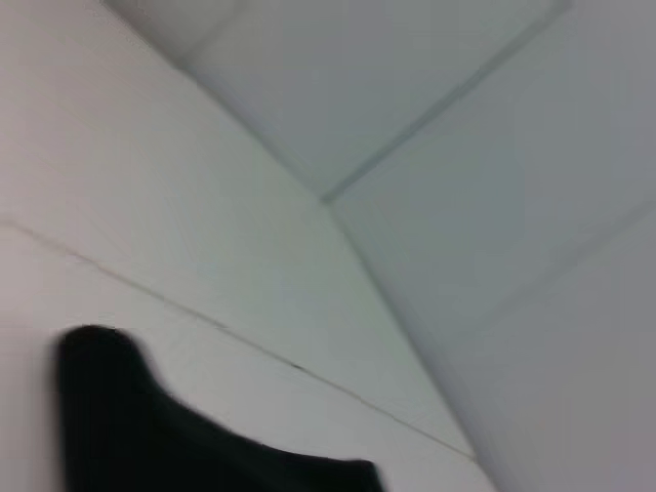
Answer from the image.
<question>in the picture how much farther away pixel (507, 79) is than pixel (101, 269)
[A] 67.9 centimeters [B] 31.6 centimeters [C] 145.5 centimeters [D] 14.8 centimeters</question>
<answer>A</answer>
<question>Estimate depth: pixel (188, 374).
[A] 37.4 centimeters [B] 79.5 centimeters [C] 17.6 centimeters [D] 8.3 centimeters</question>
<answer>A</answer>
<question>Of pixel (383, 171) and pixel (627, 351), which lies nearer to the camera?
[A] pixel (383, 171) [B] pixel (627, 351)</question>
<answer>B</answer>
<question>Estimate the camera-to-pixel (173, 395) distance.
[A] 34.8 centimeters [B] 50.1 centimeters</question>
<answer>A</answer>
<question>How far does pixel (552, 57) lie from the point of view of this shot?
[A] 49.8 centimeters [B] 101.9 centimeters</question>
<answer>B</answer>
